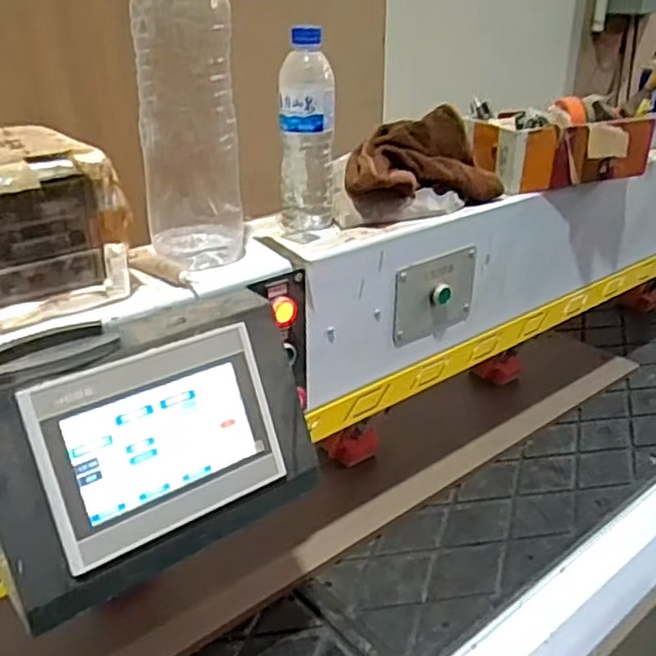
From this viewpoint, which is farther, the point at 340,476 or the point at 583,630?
the point at 340,476

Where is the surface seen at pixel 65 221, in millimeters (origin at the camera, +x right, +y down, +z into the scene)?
(-231, -94, 601)

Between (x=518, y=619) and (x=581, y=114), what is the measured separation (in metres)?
0.704

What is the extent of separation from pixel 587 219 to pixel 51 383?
2.787 feet

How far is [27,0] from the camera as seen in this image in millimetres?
1540

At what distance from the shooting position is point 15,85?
1581mm

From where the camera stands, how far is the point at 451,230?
2.841 feet

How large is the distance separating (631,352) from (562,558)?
27.77 inches

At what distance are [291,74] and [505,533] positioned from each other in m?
0.699

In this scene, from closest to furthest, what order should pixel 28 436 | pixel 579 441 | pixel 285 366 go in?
pixel 28 436 < pixel 285 366 < pixel 579 441

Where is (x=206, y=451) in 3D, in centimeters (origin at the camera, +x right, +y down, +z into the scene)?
(-10.6, 10.8, 59.5)

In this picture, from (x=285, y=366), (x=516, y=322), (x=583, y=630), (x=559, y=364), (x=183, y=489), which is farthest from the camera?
(x=559, y=364)

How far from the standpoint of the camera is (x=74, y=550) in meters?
0.520

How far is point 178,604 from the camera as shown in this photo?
0.898m

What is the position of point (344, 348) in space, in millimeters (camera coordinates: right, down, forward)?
(20, 24, 807)

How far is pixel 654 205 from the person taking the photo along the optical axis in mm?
1208

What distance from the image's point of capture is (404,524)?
1.025 m

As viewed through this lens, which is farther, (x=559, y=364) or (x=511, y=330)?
(x=559, y=364)

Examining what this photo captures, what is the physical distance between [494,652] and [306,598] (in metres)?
0.251

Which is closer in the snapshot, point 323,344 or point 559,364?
point 323,344

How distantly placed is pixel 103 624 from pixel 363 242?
578 mm

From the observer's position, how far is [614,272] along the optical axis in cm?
119.1

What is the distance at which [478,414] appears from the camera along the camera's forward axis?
4.310ft
